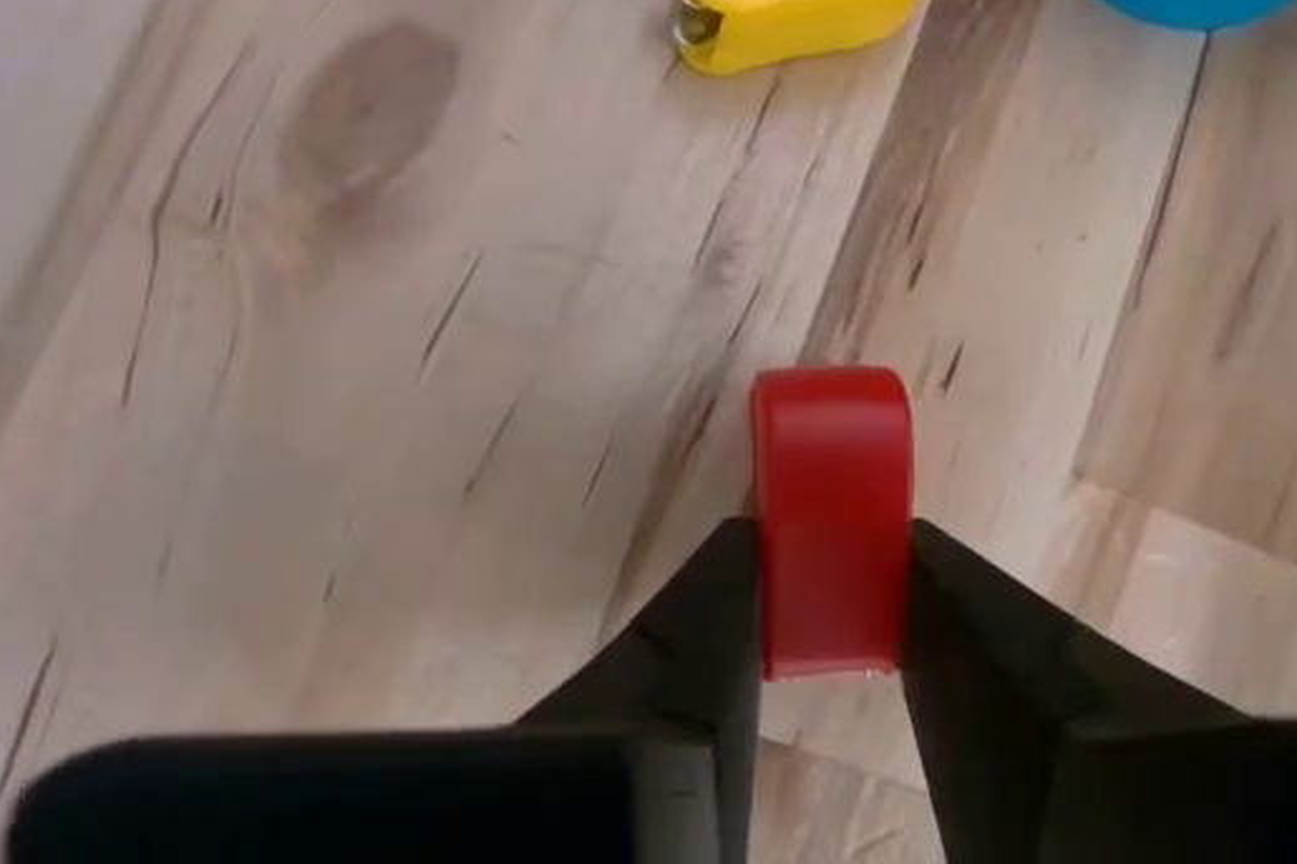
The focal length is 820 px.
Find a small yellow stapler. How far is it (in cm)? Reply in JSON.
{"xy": [769, 8], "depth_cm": 10.1}
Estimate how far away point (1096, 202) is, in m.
0.120
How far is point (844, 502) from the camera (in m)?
0.090
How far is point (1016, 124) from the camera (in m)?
0.119
